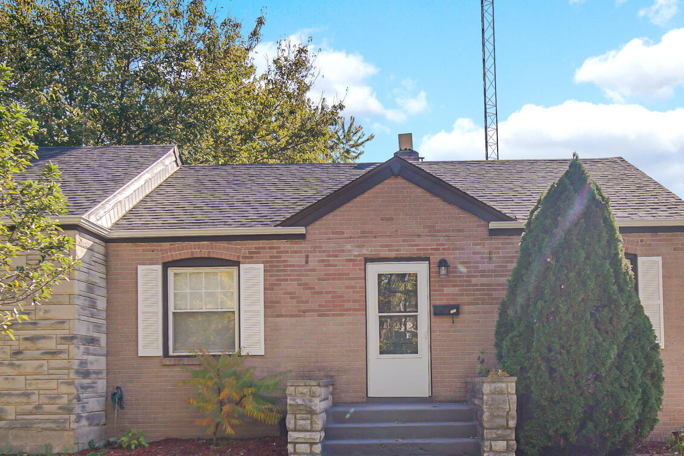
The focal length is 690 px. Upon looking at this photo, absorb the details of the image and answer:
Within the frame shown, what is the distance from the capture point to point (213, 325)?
10.1 metres

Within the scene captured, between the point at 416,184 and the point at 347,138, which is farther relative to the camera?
the point at 347,138

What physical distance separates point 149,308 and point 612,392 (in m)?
6.25

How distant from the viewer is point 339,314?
10.0m

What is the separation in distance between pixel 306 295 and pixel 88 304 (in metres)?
3.09

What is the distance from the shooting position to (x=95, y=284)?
9484 mm

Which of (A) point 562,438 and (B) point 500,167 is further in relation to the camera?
(B) point 500,167

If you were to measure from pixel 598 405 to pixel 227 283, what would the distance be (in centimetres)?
527

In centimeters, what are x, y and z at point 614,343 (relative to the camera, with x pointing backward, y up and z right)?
(-835, -137, 321)

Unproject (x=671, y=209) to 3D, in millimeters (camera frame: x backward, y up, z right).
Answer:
(-10704, 267, 4888)

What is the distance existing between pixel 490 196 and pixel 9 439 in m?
8.04

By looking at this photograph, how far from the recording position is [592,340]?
831 cm

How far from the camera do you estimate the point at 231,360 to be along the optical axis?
9.26 metres

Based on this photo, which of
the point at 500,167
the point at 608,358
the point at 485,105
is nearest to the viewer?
the point at 608,358

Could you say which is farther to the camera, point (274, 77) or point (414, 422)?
point (274, 77)

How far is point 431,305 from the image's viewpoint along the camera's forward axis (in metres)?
10.1

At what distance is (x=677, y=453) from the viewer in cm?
884

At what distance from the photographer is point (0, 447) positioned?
843 centimetres

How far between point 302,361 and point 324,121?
54.8 feet

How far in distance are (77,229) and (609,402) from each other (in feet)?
22.9

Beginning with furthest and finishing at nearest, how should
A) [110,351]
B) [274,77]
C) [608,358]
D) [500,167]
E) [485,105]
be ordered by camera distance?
[274,77] > [485,105] > [500,167] > [110,351] > [608,358]

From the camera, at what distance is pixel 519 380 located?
28.1 feet

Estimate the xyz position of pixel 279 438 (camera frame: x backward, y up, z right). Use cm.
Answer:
(-948, -295, -88)
